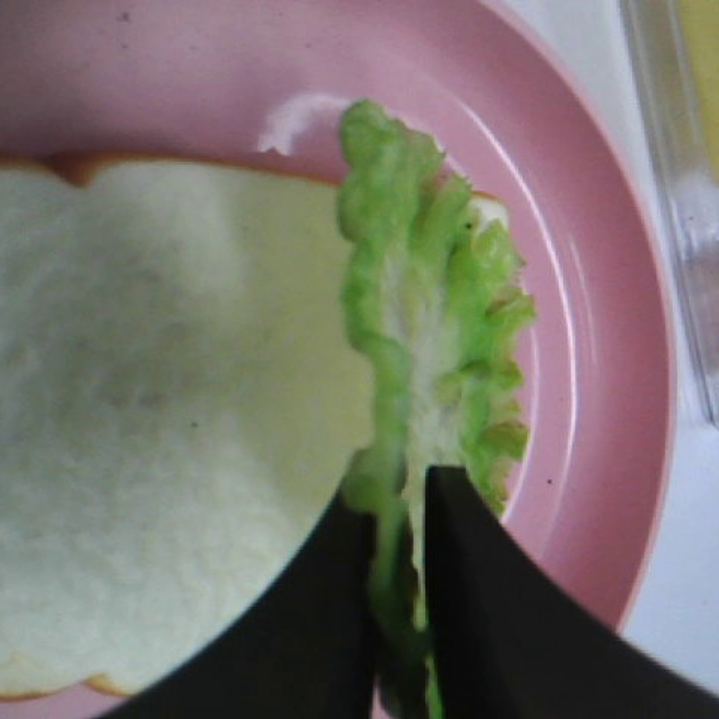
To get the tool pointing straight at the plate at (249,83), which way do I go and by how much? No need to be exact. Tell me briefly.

Just 3cm to the left and 6cm up.

